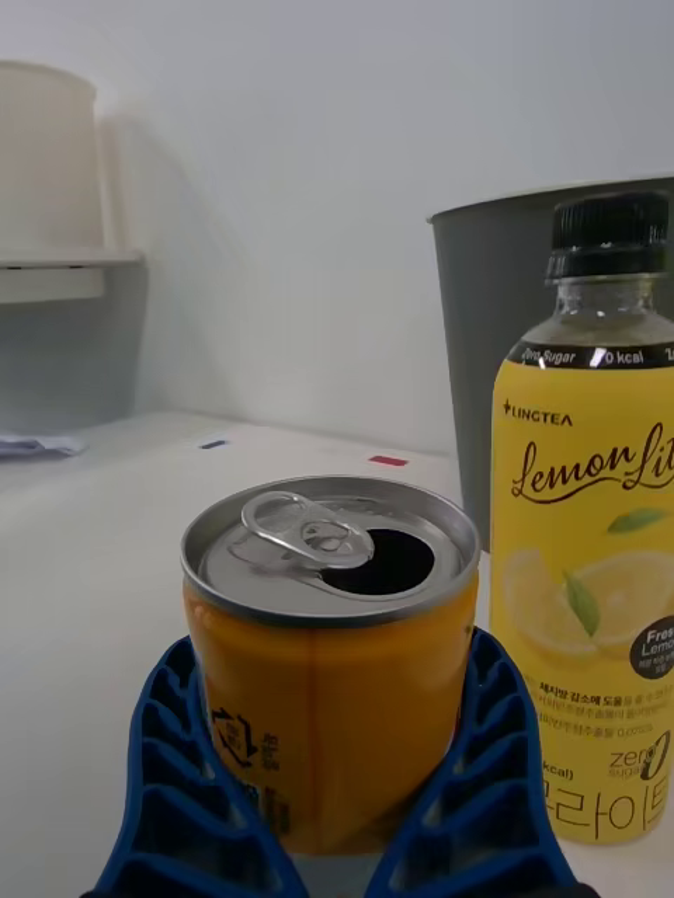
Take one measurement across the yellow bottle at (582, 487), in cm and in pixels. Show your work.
Actual span ~ 20.3 cm
Edge pixels: (582, 201), (582, 841)
Span in pixels = 841 - 201 = 640 px
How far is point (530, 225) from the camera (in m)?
0.281
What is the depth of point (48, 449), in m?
0.690
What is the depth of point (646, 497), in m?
0.147
